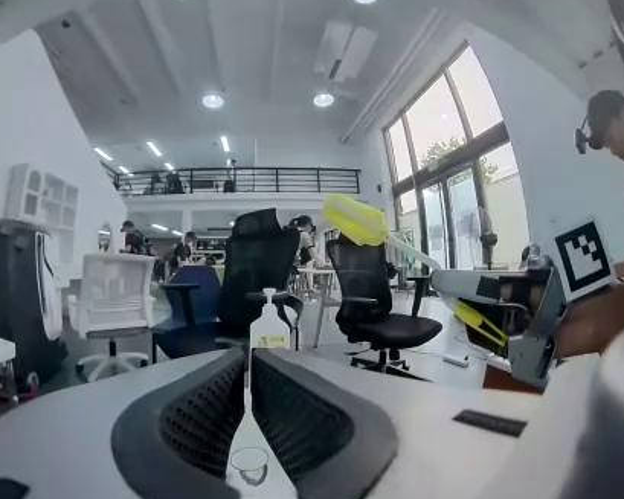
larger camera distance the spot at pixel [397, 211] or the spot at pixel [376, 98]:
The spot at pixel [397, 211]
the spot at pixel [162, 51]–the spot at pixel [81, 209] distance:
4.46 meters
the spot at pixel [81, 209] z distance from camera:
2.28 meters
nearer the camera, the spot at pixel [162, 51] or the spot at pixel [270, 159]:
The spot at pixel [162, 51]
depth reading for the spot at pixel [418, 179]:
5.23 meters
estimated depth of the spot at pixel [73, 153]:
2.03 meters
